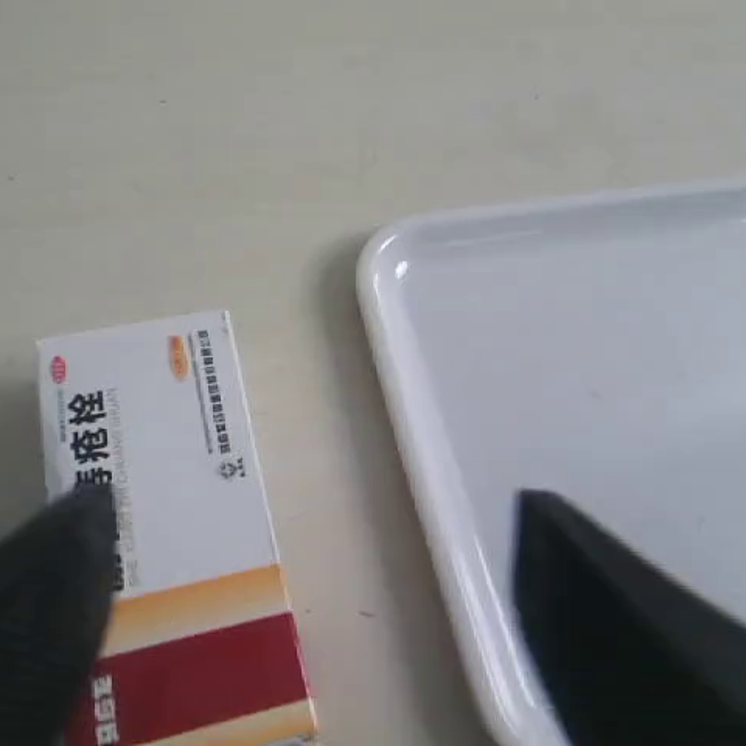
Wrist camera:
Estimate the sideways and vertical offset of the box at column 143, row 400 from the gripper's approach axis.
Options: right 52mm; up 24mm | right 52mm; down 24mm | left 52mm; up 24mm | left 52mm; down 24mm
left 52mm; down 24mm
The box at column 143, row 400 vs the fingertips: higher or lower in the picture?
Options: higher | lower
higher
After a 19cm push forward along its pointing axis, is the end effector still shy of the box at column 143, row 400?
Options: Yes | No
No
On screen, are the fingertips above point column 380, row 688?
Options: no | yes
yes
